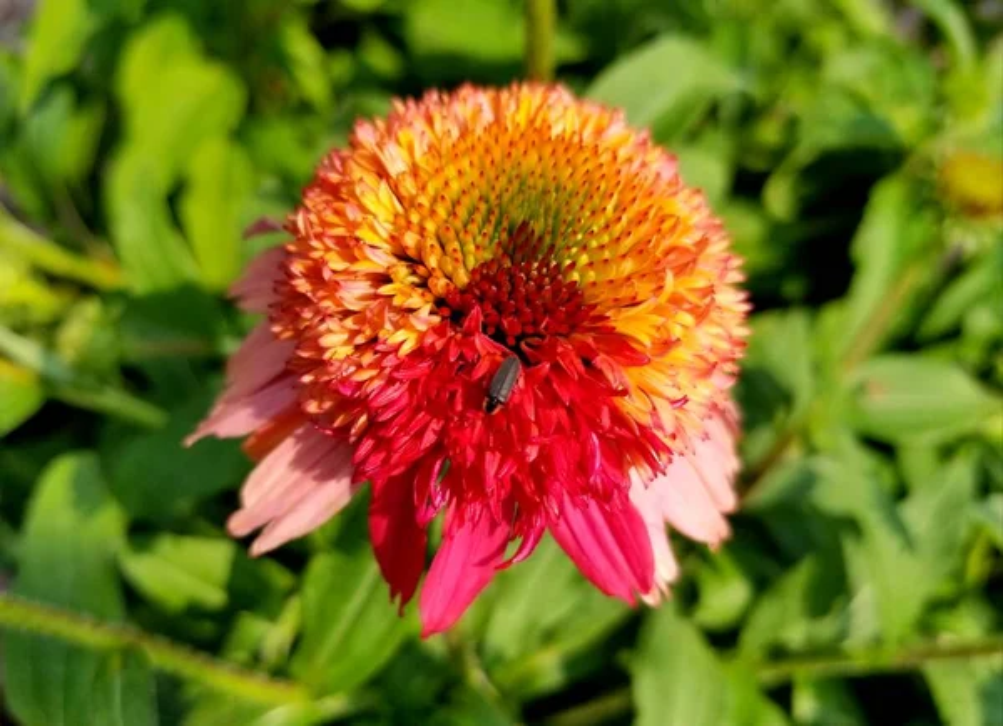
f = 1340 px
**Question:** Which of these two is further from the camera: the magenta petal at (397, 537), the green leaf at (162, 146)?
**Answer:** the green leaf

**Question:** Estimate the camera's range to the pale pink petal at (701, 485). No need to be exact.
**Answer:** 6 in

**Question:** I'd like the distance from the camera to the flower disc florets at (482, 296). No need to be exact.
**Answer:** 6 in

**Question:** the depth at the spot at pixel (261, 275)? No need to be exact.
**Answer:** 6 in

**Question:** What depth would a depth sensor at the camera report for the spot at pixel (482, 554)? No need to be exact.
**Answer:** 5 in

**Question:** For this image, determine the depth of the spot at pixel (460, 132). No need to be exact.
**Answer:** 6 in

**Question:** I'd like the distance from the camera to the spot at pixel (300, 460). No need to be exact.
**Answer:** 6 in

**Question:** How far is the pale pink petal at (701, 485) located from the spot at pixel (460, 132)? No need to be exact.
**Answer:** 2 in

